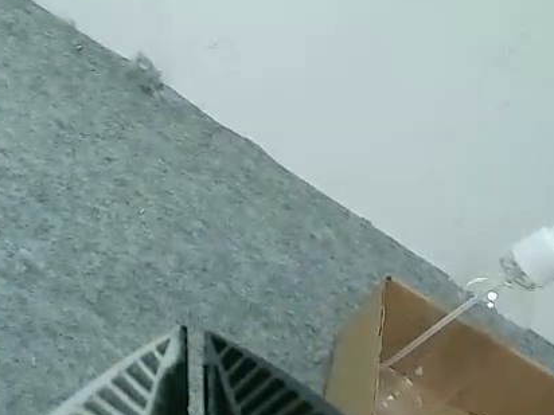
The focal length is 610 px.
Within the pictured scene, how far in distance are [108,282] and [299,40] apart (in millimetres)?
271

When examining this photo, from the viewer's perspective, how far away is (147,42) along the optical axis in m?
0.551

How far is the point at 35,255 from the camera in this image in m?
0.346

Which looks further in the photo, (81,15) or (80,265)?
(81,15)

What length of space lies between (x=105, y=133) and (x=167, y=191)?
6.6 cm

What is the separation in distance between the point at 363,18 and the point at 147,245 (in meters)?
0.255

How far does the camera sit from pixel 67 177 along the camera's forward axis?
39.8cm

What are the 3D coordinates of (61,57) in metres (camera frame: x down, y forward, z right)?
(-0.124, 0.510, -0.178)

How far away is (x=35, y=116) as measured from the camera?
433mm

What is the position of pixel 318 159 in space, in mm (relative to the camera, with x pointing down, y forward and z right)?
(-44, 559, 37)

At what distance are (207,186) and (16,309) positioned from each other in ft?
0.606

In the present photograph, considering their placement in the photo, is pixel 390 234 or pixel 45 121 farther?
pixel 390 234

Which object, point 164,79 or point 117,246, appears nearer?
point 117,246

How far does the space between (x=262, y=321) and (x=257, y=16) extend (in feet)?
0.861

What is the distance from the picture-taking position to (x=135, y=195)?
0.411 meters

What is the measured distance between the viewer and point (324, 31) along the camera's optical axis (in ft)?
1.669

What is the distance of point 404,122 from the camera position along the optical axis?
0.518m

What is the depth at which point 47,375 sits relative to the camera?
30.0 cm

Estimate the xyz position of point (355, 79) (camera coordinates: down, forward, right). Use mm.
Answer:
(-105, 517, 65)

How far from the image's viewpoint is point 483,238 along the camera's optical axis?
1.784 feet

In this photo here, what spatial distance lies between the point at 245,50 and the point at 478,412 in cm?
34.6
